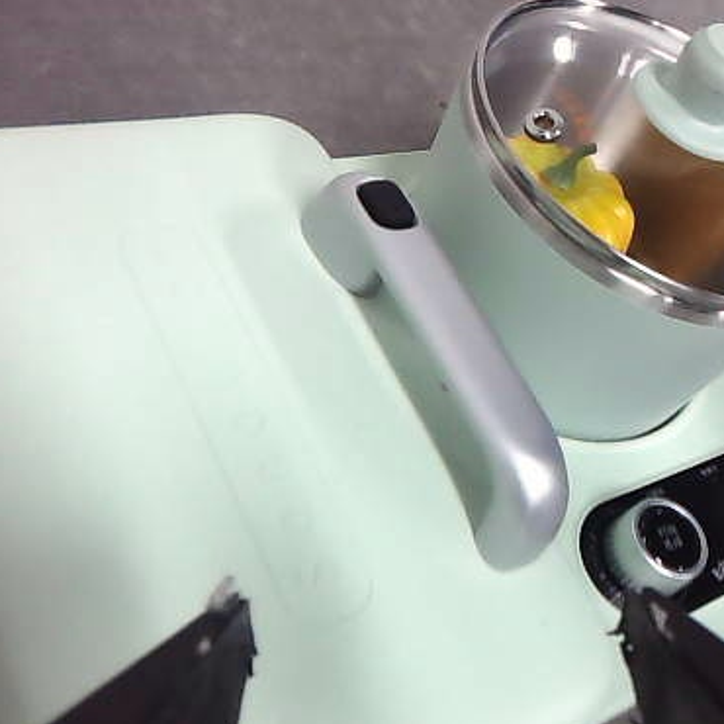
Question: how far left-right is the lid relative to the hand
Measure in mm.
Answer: right: 83 mm

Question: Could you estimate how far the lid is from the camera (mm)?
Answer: 390 mm

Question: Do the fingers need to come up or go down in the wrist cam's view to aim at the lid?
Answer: up

